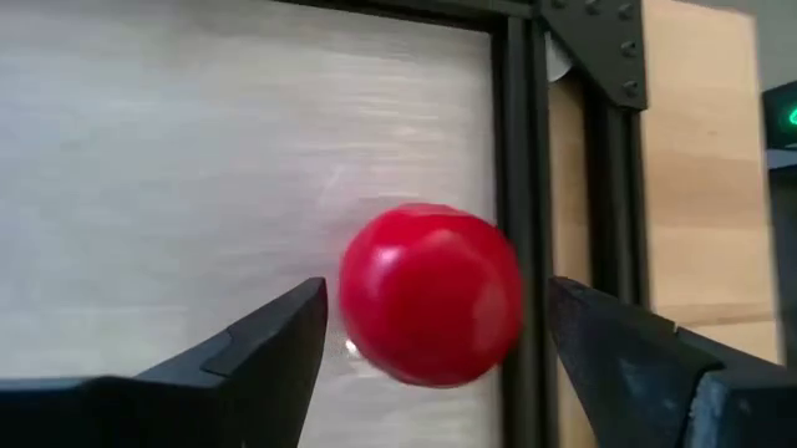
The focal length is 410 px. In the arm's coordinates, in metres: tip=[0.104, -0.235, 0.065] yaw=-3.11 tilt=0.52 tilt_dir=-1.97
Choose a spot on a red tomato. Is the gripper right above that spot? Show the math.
Red tomato: at (431, 295)
Where the gripper would land: (422, 290)
Gap right in the picture ≈ 0.003 m
Gap up in the picture ≈ -0.002 m
Picture right, in the arm's axes = (cos(yaw), sin(yaw)) = (cos(-3.11), sin(-3.11)) = (-1.000, -0.032)
Picture up, in the arm's axes = (-sin(yaw), cos(yaw)) = (0.032, -1.000)
Move = gap right · picture right + gap up · picture up = 0.003 · (-1.000, -0.032) + (-0.002) · (0.032, -1.000) = (-0.003, 0.002) m
New position = tip + move = (0.104, -0.235) + (-0.003, 0.002) = (0.101, -0.233) m
Length of the move = √((-0.003)² + 0.002²) = 0.004 m
Lined up (within 0.02 m)? 0.004 < 0.02, so yes
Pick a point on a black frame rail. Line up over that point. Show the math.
Black frame rail: at (519, 187)
Where the gripper would land: (422, 290)
Gap right in the picture ≈ 0.061 m
Gap up in the picture ≈ 0.045 m
Picture right, in the arm's axes = (cos(yaw), sin(yaw)) = (cos(-3.11), sin(-3.11)) = (-1.000, -0.032)
Picture up, in the arm's axes = (-sin(yaw), cos(yaw)) = (0.032, -1.000)
Move = gap right · picture right + gap up · picture up = 0.061 · (-1.000, -0.032) + 0.045 · (0.032, -1.000) = (-0.060, -0.047) m
New position = tip + move = (0.104, -0.235) + (-0.060, -0.047) = (0.044, -0.282) m
Length of the move = √((-0.060)² + (-0.047)²) = 0.076 m
Already lined up (within 0.02 m)? 0.076 ≥ 0.02, so no
